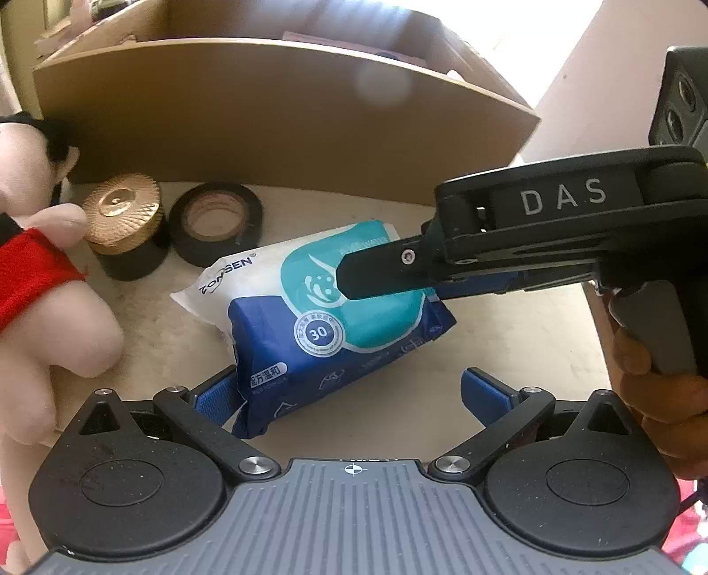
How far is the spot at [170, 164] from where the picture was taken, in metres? 0.227 metres
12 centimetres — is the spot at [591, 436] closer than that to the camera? Yes
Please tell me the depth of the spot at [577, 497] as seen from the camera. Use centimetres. 4.8 centimetres
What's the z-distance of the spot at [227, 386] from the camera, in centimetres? 12.8 centimetres
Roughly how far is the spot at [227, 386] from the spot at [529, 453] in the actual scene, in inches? 4.4 inches
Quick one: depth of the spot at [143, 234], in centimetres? 17.3 centimetres
